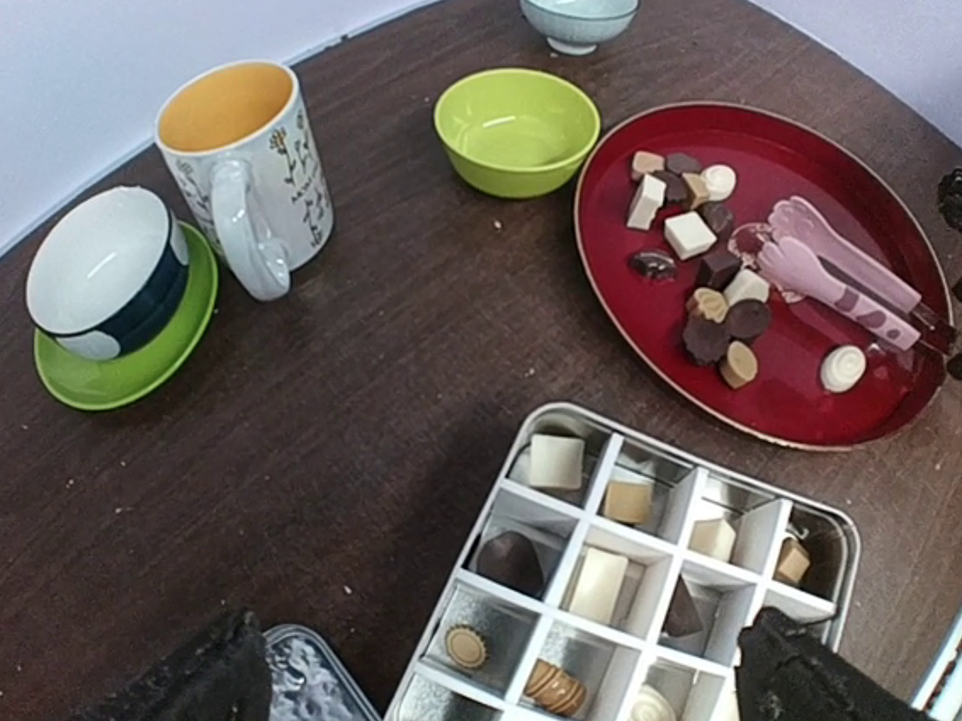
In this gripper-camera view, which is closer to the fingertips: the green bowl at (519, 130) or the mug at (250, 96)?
mug

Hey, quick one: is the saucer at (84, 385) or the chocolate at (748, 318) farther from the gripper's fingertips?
saucer

